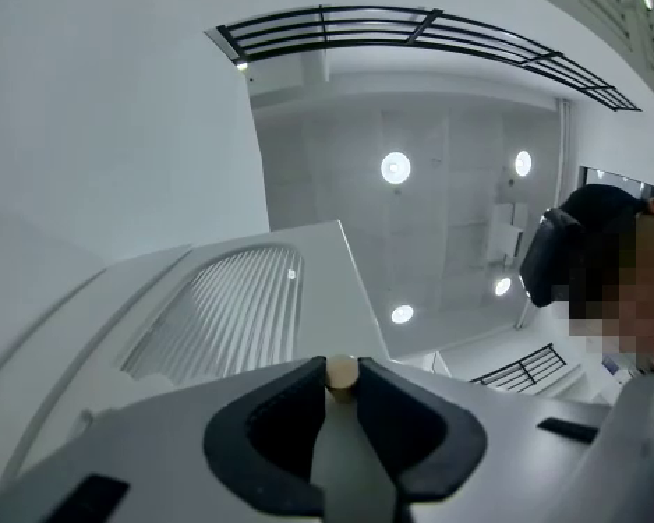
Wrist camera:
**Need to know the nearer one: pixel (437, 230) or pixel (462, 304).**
Pixel (437, 230)

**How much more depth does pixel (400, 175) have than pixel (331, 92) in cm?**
69 cm

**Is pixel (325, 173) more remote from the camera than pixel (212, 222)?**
Yes

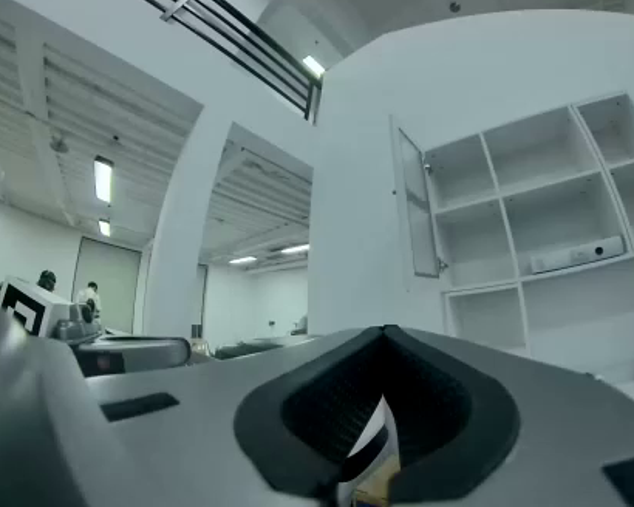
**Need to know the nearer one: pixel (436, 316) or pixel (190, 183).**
Pixel (436, 316)

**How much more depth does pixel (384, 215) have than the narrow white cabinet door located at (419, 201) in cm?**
56 cm

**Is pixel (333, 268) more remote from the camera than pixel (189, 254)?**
Yes

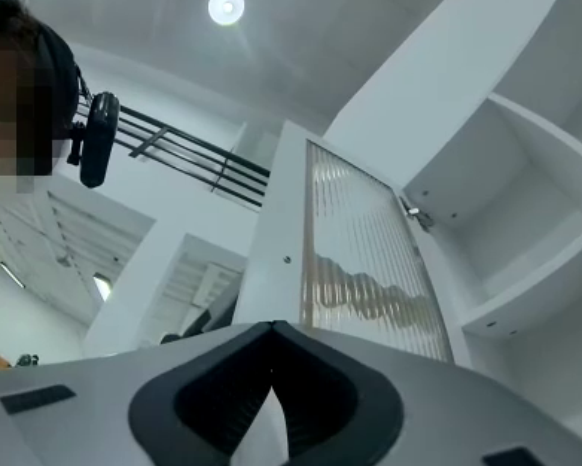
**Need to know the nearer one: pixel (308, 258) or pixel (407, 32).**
Pixel (308, 258)

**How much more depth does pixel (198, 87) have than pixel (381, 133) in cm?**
168 cm

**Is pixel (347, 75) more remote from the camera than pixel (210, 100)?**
Yes

